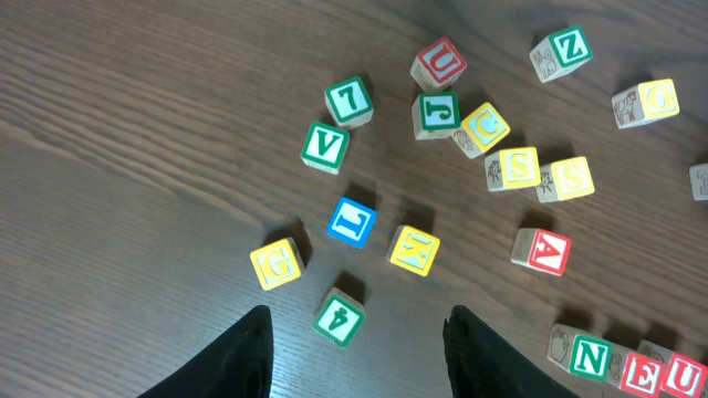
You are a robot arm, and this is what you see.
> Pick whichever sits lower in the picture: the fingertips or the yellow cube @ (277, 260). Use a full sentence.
The fingertips are lower in the picture.
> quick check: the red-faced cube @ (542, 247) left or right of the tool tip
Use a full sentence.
Measured against the claw, the red-faced cube @ (542, 247) lies right.
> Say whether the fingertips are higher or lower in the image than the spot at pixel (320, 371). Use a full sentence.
In the image, the fingertips appear higher than the spot at pixel (320, 371).
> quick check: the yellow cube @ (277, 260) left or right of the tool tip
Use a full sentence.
Measured against the claw, the yellow cube @ (277, 260) lies left.
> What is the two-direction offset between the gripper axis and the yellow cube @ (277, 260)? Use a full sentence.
The sideways and vertical offset from the gripper's axis to the yellow cube @ (277, 260) is 2.3in left and 3.3in down.
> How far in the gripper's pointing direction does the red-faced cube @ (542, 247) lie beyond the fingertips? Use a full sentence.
Along the gripper's pointing direction, the red-faced cube @ (542, 247) lies ahead of the fingertips by 6.3in.
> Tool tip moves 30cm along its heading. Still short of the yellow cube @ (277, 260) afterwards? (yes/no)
No.
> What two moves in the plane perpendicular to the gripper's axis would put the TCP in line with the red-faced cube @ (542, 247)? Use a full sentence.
Aligning the claw with the red-faced cube @ (542, 247) in gripper coordinates takes 5.6in right and 3.2in down.
